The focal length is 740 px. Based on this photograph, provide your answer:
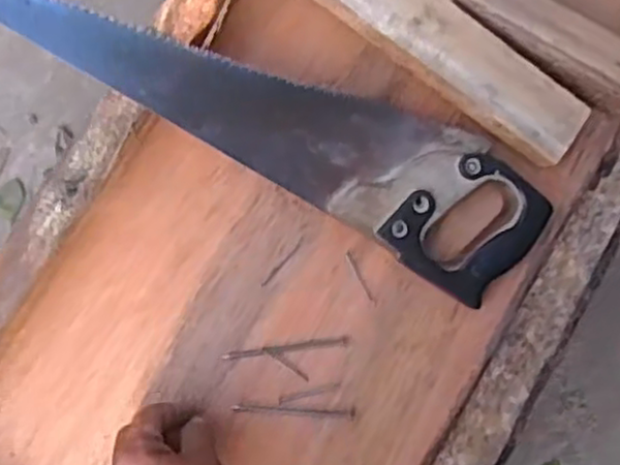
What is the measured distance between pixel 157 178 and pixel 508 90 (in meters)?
0.300

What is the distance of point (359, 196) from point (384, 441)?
201 millimetres

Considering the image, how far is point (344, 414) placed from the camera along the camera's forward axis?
61.8 centimetres

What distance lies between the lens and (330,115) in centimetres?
60.6

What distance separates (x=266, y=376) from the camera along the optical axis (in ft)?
2.017

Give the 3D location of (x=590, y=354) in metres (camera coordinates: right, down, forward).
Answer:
(0.400, 0.173, 1.096)

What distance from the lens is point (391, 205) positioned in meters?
0.601

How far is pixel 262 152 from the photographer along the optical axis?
0.594 metres

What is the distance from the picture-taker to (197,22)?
1.900 feet

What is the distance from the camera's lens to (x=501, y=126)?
2.036ft

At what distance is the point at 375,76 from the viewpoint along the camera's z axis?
0.643m

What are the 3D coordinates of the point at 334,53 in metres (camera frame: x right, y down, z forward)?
(0.021, -0.157, 0.639)

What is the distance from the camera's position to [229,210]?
2.058 ft

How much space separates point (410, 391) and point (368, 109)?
0.235 metres

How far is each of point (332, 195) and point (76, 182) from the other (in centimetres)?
20.1

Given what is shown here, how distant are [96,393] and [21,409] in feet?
0.201

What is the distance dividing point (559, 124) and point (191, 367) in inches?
14.34

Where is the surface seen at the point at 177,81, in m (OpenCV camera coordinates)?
(-0.107, -0.122, 0.582)
